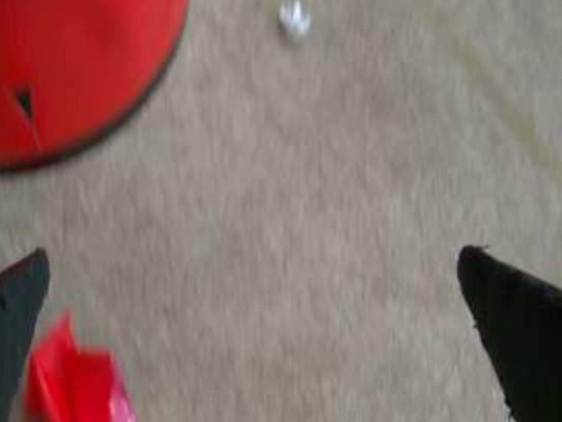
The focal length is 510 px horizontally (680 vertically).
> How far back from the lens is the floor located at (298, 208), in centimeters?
45.6 cm.
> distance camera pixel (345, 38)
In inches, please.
23.2 in.
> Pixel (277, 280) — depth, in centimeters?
41.4 cm.
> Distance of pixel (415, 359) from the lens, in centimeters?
45.7 cm.
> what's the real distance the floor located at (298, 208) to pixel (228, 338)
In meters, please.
0.123 m.
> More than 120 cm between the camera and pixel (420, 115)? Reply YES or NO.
NO.
